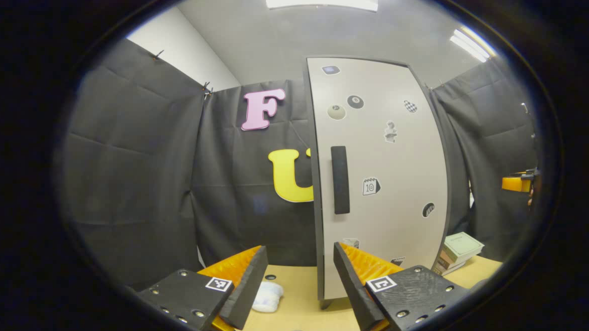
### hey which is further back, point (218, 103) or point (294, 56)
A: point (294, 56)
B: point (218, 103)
A

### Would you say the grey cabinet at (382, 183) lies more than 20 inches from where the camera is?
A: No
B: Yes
A

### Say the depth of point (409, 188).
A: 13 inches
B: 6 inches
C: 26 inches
A

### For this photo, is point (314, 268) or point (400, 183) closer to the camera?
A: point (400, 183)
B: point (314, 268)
A

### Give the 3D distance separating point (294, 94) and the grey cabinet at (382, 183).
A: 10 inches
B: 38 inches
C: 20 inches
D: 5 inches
B

